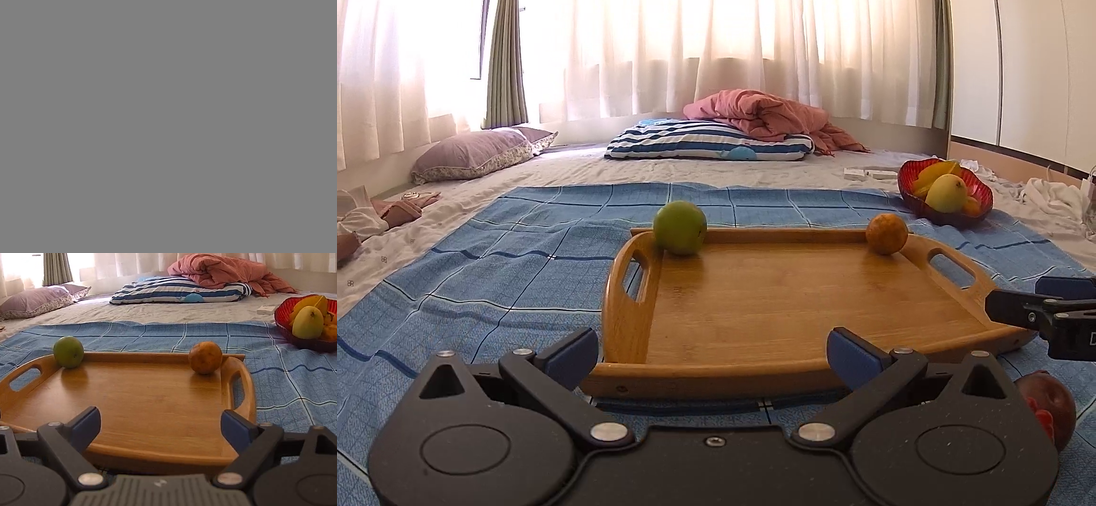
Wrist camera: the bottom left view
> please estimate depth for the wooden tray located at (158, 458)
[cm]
Depth: 18.5 cm.
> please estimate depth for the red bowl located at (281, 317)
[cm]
Depth: 54.9 cm.
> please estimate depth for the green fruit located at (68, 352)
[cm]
Depth: 40.4 cm.
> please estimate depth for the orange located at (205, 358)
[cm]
Depth: 34.3 cm.
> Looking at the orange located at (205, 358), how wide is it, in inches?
The orange located at (205, 358): about 2.0 in.
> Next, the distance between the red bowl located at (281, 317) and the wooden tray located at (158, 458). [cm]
approx 50.8 cm
